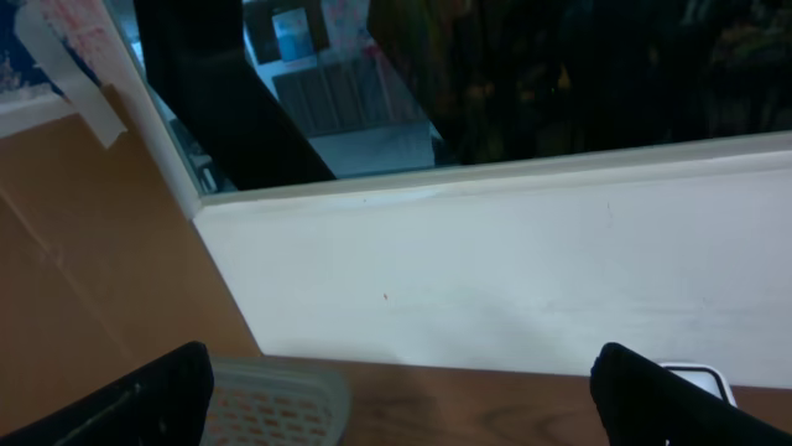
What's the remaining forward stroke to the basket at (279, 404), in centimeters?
It's 25.4 cm.
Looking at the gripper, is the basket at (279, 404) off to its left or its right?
Left.
